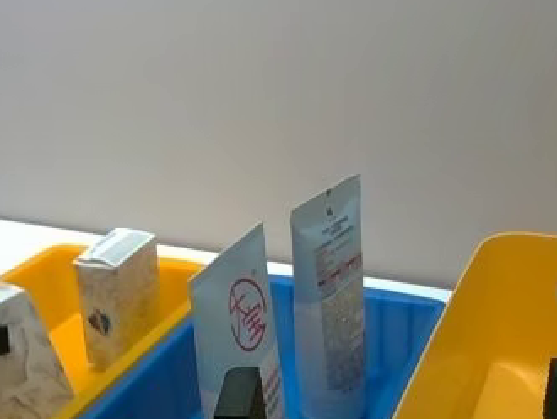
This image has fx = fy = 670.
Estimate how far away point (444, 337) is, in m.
0.374
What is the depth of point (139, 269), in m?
0.500
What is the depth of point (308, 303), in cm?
40.3
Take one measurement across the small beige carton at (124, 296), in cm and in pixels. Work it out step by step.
Physical size ≈ 6.1 cm
Endpoints: (81, 302), (158, 292)
Size in pixels = √((158 - 81)² + (302 - 292)²) = 78 px
